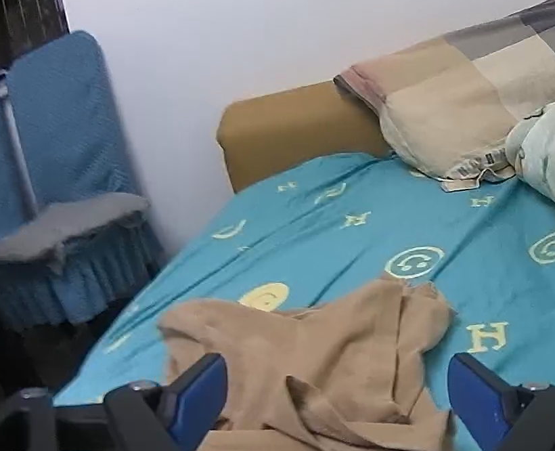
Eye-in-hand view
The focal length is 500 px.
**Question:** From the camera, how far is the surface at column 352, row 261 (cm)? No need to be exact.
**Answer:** 64 cm

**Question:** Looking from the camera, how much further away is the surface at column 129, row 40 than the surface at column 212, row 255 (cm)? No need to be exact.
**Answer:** 53 cm

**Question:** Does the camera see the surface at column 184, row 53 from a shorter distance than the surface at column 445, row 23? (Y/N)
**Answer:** N

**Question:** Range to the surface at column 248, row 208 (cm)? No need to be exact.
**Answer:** 96 cm

